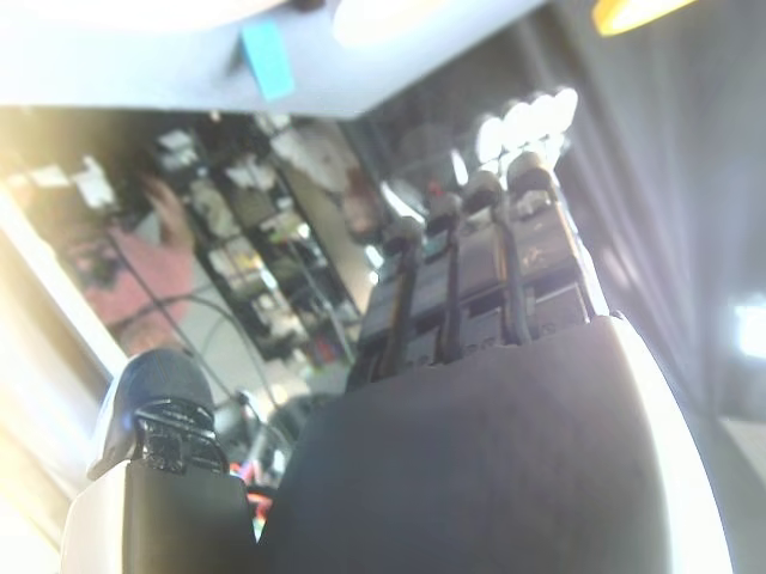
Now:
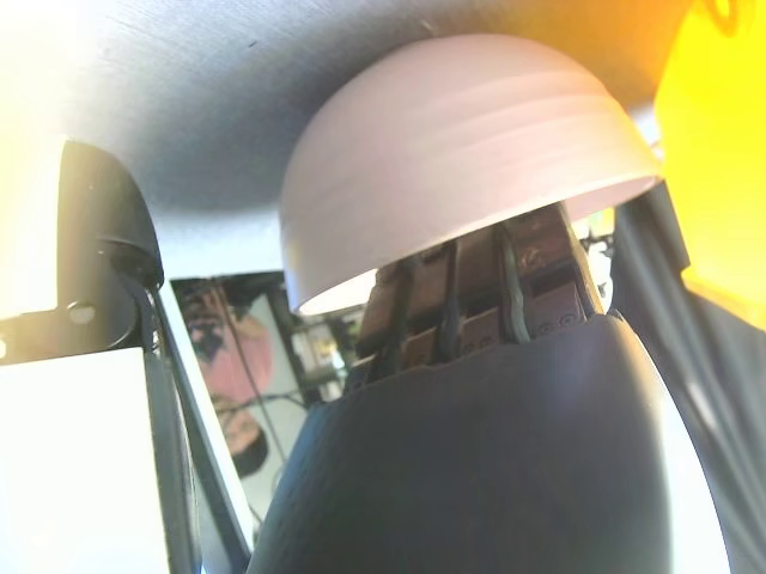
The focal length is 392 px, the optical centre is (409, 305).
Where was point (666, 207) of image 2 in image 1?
[580, 32]
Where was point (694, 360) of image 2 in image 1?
[610, 201]
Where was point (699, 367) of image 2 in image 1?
[614, 207]
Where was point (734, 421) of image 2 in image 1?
[646, 255]
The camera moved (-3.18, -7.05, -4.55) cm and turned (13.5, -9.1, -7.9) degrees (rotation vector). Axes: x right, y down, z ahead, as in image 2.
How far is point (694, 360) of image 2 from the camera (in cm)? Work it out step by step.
Same point in image 1: (610, 201)
Lens distortion: small
Without the rotation = (610, 201) rotated by (-13.5, 9.1, 7.9) degrees = (697, 325)
Parallax in y = 325 - 360 = -35 px
Pixels from centre = 325 - 305 = 20 px
Depth = (focal length * move down - pixels from centre * move ahead) / parallax = (392 * (-7.05) - 20 * (-4.55)) / (-35) = (-2763.6 - (-91)) / (-35) = -2672.6 / (-35) = 76.4 cm
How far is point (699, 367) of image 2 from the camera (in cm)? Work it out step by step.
Same point in image 1: (614, 207)
Lens distortion: small
Without the rotation = (614, 207) rotated by (-13.5, 9.1, 7.9) degrees = (701, 332)
Parallax in y = 332 - 367 = -35 px
Pixels from centre = 332 - 305 = 27 px
Depth = (focal length * move down - pixels from centre * move ahead) / parallax = (392 * (-7.05) - 27 * (-4.55)) / (-35) = (-2763.6 - (-122.85)) / (-35) = -2640.75 / (-35) = 75.5 cm
